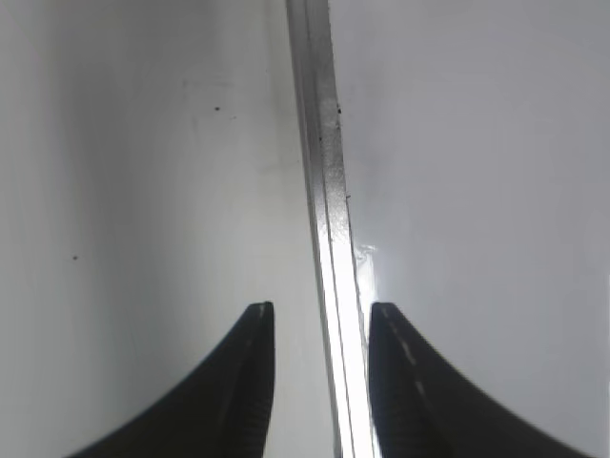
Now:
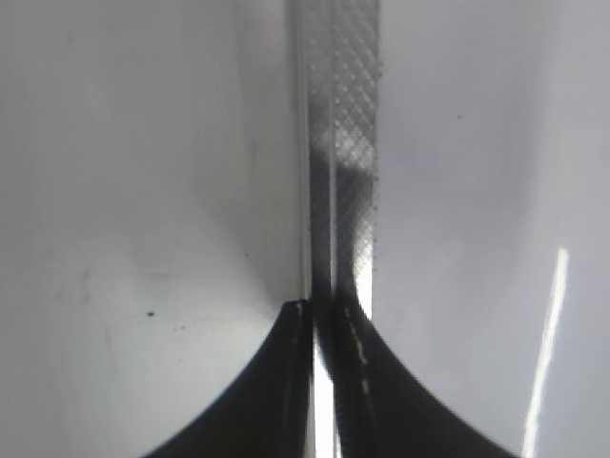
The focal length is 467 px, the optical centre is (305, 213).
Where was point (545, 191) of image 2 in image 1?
[417, 23]
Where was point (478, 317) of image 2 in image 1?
[394, 100]
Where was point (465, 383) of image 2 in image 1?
[393, 144]
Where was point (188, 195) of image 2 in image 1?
[234, 35]
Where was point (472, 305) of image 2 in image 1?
[389, 93]
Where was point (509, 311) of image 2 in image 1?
[411, 96]
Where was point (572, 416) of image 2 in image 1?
[465, 170]
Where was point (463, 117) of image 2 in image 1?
out of view
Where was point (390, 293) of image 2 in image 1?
[342, 86]
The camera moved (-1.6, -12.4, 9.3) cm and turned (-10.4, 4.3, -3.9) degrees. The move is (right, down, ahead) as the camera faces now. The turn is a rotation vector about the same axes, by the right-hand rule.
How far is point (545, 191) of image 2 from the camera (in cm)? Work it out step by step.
In image 1: (417, 23)
Lens distortion: small
Without the rotation = (417, 23) rotated by (10.4, -4.3, 3.9) degrees = (406, -73)
Disparity in y = -73 − 191 = -264 px
Pixels from centre = -73 − 213 = -286 px
Depth = (focal length × move down − pixels from centre × move ahead) / disparity = (467 × (-12.4) − (-286) × 9.3) / (-264) = (-5790.8 − (-2659.8)) / (-264) = -3131 / (-264) = 11.9 cm
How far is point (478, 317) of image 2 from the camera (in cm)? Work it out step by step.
In image 1: (394, 100)
Lens distortion: small
Without the rotation = (394, 100) rotated by (10.4, -4.3, 3.9) degrees = (373, 13)
Disparity in y = 13 − 317 = -304 px
Pixels from centre = 13 − 213 = -200 px
Depth = (focal length × move down − pixels from centre × move ahead) / disparity = (467 × (-12.4) − (-200) × 9.3) / (-304) = (-5790.8 − (-1860)) / (-304) = -3930.8 / (-304) = 12.9 cm
